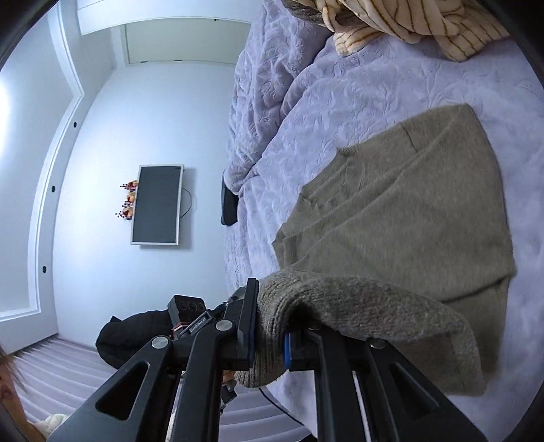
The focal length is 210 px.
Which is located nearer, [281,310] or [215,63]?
[281,310]

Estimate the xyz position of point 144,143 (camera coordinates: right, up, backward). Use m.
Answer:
(-1.212, 0.859, -1.673)

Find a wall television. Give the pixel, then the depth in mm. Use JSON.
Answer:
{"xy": [156, 209], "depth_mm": 1620}

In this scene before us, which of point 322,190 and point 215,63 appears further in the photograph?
point 215,63

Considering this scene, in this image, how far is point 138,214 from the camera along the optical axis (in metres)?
1.553

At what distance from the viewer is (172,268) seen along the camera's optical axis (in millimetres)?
1638

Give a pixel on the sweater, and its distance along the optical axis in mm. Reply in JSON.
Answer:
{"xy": [401, 211], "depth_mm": 201}

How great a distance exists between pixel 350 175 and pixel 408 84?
16.2 centimetres

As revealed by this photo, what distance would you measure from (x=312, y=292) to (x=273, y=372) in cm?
4.8

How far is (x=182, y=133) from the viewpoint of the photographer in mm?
1821

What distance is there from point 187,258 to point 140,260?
432mm

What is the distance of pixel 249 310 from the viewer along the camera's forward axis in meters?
0.091

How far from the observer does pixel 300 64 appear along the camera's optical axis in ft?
1.203

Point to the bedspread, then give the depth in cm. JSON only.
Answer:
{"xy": [367, 85], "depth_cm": 22.7}

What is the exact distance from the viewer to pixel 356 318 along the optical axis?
82 millimetres

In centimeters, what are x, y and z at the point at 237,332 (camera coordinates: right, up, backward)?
(-1.3, -4.3, -7.9)

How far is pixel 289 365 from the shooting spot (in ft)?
0.226

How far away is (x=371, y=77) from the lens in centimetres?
21.7

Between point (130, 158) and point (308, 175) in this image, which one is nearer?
point (308, 175)

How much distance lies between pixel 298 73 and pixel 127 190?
5.872 feet
